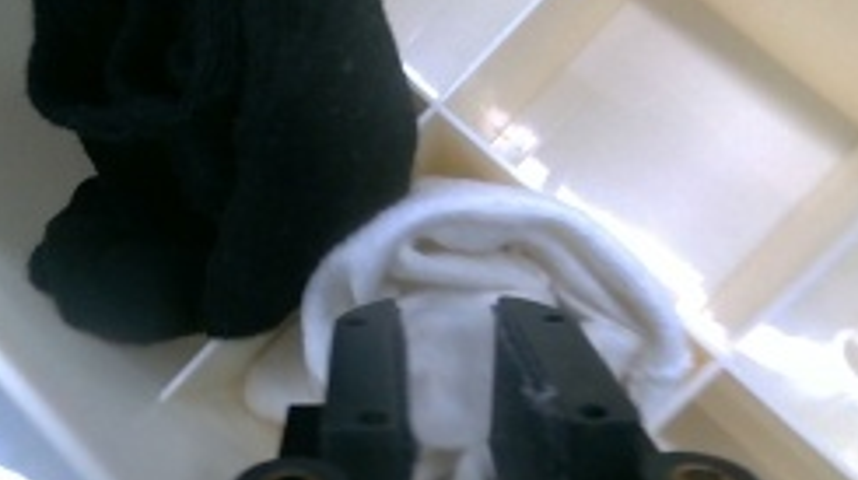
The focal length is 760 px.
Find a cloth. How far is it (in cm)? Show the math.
Location: (215, 64)
Opposite edges: (52, 121), (409, 110)
Size in the image = sqrt((409 - 52)^2 + (121 - 110)^2) = 357 px
Real size ≈ 4.7 cm
Distance from the camera = focal length * real size / size in the image = 760 * 4.7 / 357 = 10.0 cm
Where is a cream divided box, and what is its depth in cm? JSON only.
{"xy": [800, 82], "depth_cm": 15.4}
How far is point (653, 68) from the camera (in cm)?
15.9
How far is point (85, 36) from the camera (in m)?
0.100
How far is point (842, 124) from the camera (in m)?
0.152
